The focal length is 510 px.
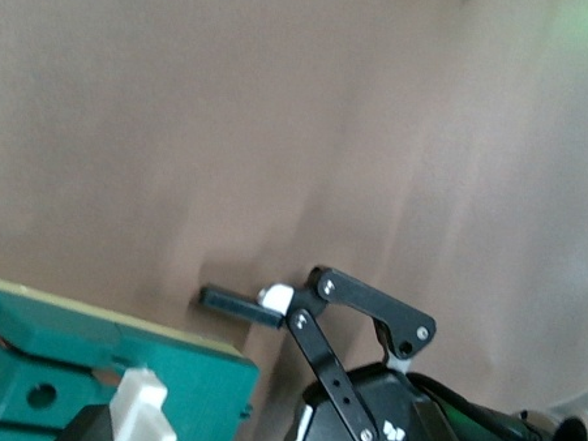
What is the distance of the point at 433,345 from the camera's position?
0.333m

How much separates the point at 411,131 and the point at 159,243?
0.159 metres

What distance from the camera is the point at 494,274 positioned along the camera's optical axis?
35.9 centimetres

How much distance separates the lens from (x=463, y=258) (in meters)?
0.338

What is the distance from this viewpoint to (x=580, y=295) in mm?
431

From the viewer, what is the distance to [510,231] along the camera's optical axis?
362 millimetres

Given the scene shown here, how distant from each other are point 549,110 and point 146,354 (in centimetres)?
32.8

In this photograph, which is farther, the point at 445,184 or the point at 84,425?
the point at 445,184

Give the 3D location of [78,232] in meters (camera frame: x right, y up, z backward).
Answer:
(-0.086, -0.005, -0.202)

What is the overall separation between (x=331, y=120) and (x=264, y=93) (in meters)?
0.042

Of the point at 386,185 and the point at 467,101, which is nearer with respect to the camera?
the point at 386,185

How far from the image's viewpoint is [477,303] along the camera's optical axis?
35.3cm

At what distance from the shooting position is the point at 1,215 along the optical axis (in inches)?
7.34

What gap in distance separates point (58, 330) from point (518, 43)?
32.5 centimetres

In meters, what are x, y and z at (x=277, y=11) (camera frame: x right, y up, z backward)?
(-0.008, 0.098, -0.236)

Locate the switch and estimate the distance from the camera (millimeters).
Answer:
(72, 368), 165 millimeters

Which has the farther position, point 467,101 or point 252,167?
point 467,101

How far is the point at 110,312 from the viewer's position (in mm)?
210
